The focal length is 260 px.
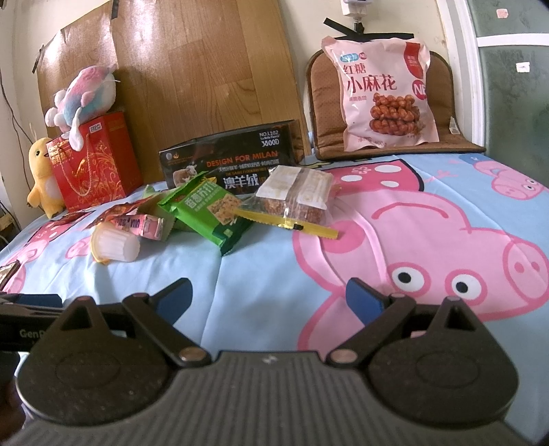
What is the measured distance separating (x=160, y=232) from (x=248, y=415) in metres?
0.22

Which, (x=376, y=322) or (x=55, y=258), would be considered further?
(x=55, y=258)

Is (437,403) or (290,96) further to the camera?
(290,96)

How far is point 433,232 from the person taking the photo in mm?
183

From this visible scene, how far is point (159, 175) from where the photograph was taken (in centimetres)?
59.1

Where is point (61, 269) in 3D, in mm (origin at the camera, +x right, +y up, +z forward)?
(-263, -63, 242)

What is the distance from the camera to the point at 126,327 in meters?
0.08

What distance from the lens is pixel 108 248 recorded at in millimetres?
224

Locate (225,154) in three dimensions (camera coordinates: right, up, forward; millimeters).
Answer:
(-56, 87, 327)

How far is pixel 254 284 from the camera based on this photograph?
17.9cm

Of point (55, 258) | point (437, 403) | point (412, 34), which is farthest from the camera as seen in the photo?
point (412, 34)

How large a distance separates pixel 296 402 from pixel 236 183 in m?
0.32

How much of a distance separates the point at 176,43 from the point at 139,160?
0.30 m

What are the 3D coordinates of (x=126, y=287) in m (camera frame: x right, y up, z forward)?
(-0.127, -0.060, 0.198)

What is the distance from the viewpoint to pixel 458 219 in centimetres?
18.9

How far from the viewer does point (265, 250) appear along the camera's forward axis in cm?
21.0

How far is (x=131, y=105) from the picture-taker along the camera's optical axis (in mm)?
514

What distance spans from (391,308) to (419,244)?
12.6 cm

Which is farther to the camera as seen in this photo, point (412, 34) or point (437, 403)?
point (412, 34)

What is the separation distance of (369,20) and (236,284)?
1.967 feet

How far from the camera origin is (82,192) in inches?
19.29

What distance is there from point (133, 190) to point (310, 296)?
52.7 cm

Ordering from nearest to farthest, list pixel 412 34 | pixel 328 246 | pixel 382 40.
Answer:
1. pixel 328 246
2. pixel 382 40
3. pixel 412 34
